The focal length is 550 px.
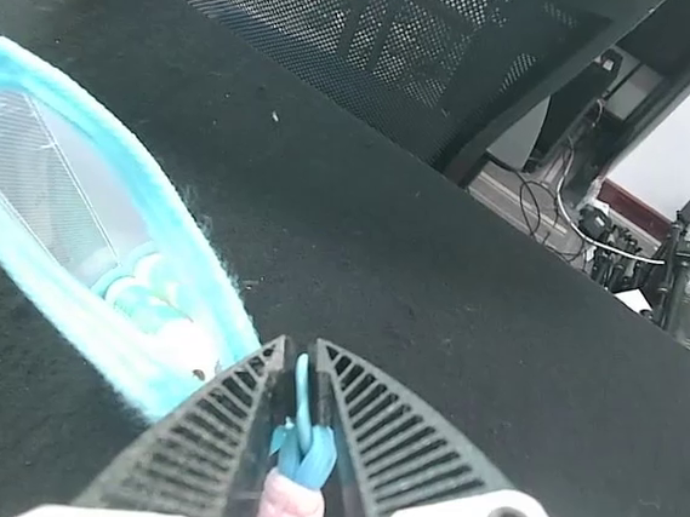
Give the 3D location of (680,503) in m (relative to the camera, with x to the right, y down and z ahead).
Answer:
(0.213, 0.156, 0.350)

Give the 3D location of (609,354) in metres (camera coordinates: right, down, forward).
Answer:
(0.189, 0.068, 0.396)

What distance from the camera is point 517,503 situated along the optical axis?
0.254 ft

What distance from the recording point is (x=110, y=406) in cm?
29.0

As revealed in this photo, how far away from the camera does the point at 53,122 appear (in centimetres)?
16.6

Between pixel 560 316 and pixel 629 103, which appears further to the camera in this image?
pixel 629 103

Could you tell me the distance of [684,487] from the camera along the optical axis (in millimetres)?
357

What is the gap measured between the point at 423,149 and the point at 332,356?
0.467 metres

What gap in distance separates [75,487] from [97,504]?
0.225 meters

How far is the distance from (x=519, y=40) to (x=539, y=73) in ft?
0.099

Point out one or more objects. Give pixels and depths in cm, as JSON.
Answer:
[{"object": "blue strap", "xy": [304, 441], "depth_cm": 13.0}]

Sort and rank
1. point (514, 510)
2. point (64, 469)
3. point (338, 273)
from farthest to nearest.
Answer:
point (338, 273), point (64, 469), point (514, 510)

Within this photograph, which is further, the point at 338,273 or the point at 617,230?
the point at 617,230

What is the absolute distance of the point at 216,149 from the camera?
1.300 ft

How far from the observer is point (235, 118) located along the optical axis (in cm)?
41.7

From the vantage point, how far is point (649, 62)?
1.195 meters

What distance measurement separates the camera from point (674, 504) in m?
0.349

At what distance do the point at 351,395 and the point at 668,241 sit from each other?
1338 millimetres
